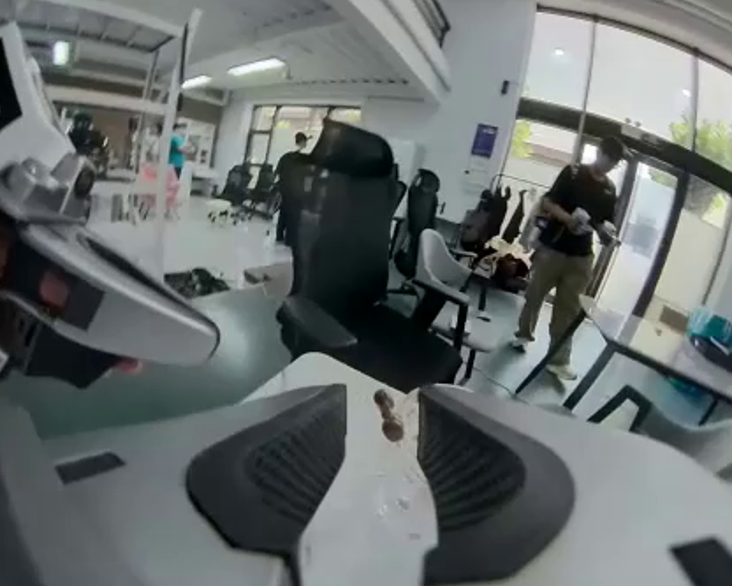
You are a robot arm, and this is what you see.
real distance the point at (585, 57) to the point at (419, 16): 8 ft.
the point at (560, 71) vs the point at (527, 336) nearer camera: The point at (527, 336).
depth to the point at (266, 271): 9 ft.
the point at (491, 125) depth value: 10 ft.
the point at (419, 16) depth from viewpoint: 6 ft.
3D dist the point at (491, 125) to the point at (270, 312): 12 ft.
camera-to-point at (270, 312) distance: 6 ft.
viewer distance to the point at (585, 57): 7 ft.
